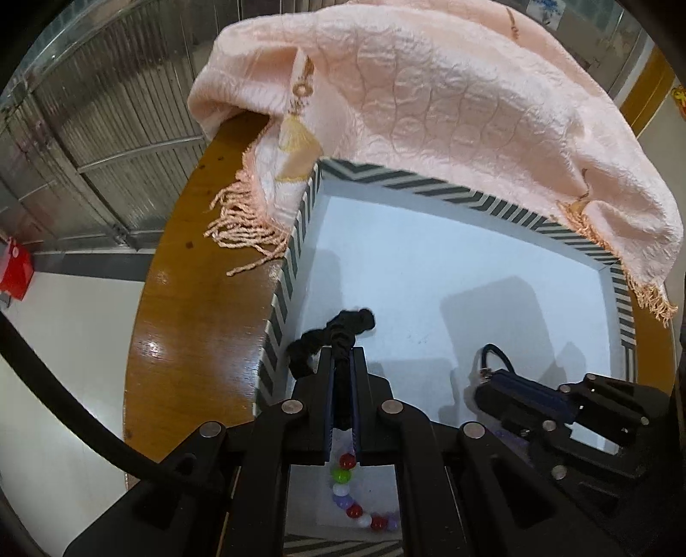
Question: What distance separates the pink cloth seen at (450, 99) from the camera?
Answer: 15.5 centimetres

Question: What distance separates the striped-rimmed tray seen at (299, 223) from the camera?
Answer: 13.5 centimetres

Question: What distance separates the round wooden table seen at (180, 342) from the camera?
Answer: 14.6 centimetres

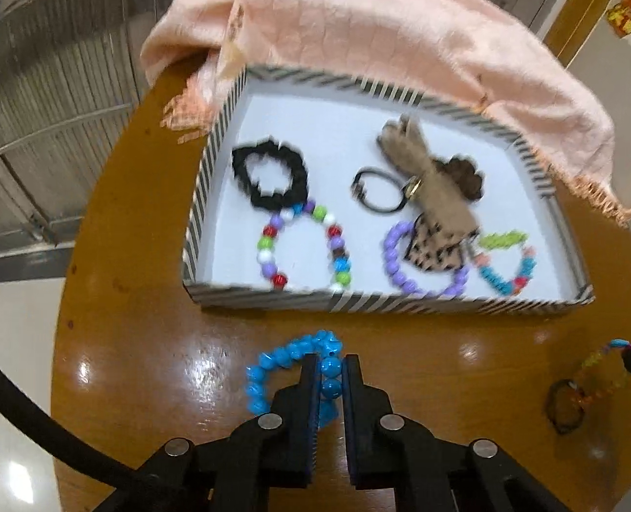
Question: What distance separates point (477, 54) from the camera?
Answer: 30.9 centimetres

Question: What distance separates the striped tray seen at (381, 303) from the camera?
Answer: 16.4 centimetres

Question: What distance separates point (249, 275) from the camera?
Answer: 18.4 centimetres

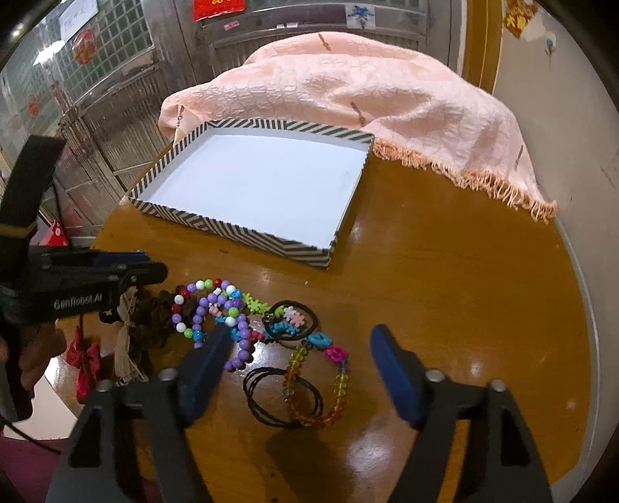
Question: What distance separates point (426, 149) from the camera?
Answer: 32.5 centimetres

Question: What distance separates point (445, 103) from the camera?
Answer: 24.3 centimetres

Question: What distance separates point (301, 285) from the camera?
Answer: 23.0 centimetres

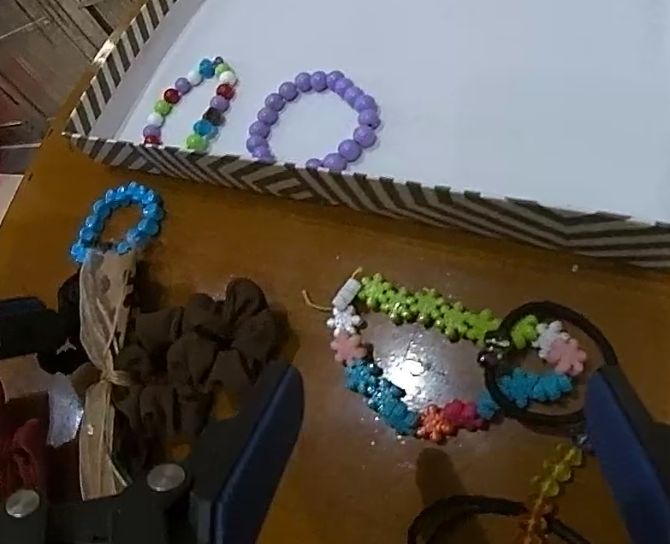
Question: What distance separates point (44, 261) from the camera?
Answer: 30.5 centimetres

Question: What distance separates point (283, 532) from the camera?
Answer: 18.0 centimetres

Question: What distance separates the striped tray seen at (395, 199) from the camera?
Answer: 18.8 centimetres

